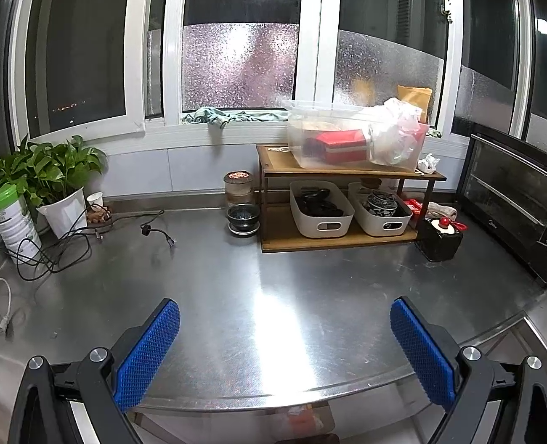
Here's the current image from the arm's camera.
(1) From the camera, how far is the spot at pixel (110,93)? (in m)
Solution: ~0.559 metres.
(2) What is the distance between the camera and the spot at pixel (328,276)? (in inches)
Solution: ~20.8 inches.
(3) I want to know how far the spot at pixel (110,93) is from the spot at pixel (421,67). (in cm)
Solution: ~97.7 centimetres.
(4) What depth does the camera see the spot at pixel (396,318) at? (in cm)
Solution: ~10.0 centimetres.
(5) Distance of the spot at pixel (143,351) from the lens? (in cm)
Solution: ~7.8 centimetres.
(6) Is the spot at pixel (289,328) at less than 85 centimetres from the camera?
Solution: Yes.
